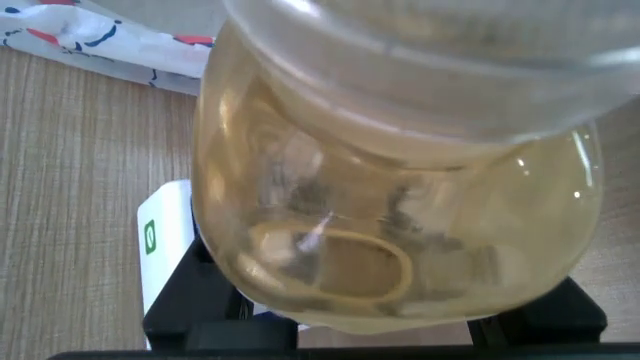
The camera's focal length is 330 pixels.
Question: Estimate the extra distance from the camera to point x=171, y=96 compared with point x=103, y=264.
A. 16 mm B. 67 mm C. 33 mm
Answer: B. 67 mm

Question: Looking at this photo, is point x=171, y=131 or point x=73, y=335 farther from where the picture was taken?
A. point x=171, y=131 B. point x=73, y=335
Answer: A. point x=171, y=131

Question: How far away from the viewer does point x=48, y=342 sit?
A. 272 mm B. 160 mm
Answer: B. 160 mm

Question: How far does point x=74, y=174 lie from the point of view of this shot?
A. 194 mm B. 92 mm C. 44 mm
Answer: A. 194 mm

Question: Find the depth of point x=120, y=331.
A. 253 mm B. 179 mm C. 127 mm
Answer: B. 179 mm

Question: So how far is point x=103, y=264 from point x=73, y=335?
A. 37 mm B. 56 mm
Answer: A. 37 mm

